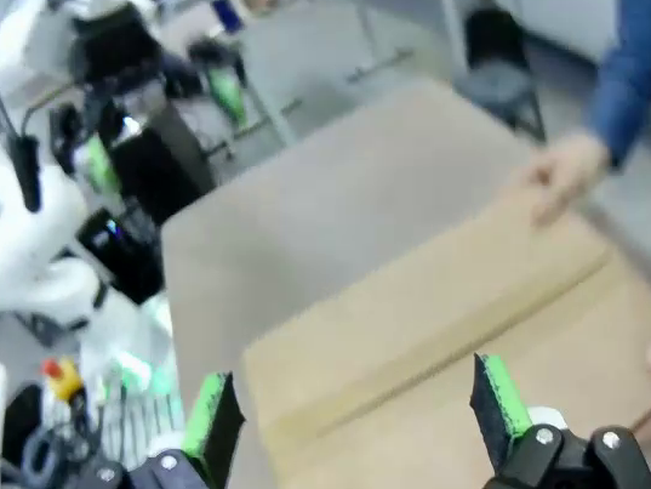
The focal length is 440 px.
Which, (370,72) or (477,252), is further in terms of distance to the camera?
(370,72)

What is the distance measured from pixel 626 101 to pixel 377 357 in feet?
1.218

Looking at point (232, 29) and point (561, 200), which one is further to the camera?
point (232, 29)

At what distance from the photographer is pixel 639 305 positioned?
0.296 m

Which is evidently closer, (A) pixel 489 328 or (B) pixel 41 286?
(A) pixel 489 328

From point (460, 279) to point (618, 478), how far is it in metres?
0.316

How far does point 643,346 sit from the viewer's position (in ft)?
0.896

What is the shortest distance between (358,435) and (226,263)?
41.8 cm

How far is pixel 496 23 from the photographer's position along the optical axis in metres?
1.892

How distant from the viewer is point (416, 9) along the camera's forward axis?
10.105 ft

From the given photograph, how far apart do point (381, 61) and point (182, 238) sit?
7.497ft

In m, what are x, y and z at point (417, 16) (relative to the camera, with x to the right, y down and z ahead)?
(0.678, -1.723, 2.986)

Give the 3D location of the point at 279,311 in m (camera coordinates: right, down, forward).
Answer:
(-0.061, 0.087, 0.574)

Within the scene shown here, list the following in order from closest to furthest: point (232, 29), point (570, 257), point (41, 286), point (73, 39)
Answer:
point (73, 39) → point (570, 257) → point (41, 286) → point (232, 29)

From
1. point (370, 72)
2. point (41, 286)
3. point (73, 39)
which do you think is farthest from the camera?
point (370, 72)

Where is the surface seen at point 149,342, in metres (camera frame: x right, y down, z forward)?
(-0.317, 0.173, 0.740)

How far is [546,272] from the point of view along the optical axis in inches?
13.76

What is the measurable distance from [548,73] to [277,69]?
6.301 ft

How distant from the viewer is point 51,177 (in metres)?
0.571

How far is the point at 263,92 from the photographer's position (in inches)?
70.85

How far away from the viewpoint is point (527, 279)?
35.2cm

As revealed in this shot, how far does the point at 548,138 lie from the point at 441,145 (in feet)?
4.584

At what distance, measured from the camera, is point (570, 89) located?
192.3cm
